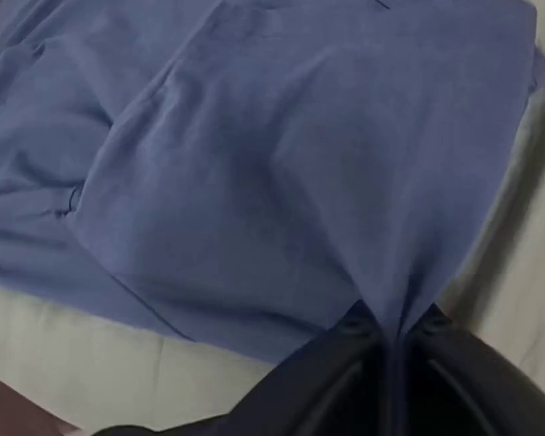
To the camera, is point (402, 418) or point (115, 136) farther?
point (115, 136)

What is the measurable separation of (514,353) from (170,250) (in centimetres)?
14.3

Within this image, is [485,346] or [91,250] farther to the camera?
[91,250]

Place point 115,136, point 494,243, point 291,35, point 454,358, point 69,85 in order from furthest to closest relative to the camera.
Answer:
point 69,85
point 115,136
point 291,35
point 494,243
point 454,358

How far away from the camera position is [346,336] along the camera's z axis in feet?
0.293

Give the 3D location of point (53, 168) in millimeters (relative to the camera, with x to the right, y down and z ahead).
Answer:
(-146, -25, 230)

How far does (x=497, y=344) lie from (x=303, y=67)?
0.457 ft

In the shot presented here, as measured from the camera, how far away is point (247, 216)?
0.521ft

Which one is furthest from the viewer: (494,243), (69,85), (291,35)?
(69,85)

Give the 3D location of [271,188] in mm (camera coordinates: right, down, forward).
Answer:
(0, -12, 155)

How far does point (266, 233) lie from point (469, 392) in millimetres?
103

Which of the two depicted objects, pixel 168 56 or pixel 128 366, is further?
pixel 168 56

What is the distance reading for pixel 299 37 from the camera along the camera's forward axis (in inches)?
6.78

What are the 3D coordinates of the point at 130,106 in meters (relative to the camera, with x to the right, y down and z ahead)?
(-0.082, -0.057, 0.202)

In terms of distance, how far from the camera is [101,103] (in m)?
0.224

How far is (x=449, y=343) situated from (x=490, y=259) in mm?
58

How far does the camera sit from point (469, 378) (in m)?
0.066

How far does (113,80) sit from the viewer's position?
227mm

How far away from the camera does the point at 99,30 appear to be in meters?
0.257

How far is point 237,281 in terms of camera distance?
155 millimetres

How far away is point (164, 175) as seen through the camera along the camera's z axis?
180 millimetres

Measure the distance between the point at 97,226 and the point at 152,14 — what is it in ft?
0.486

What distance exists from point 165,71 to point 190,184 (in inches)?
2.88
